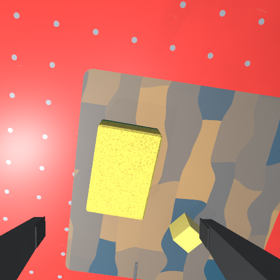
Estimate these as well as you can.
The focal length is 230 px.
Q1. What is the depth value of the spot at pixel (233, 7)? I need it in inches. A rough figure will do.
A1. about 9in

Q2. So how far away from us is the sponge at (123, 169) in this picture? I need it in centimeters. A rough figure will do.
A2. about 23cm

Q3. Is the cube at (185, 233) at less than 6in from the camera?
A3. no

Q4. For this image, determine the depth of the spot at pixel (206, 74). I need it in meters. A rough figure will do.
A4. about 0.24m

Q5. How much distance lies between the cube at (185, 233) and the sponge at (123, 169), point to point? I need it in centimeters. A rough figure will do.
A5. about 11cm

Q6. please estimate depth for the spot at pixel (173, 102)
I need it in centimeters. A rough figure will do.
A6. about 25cm

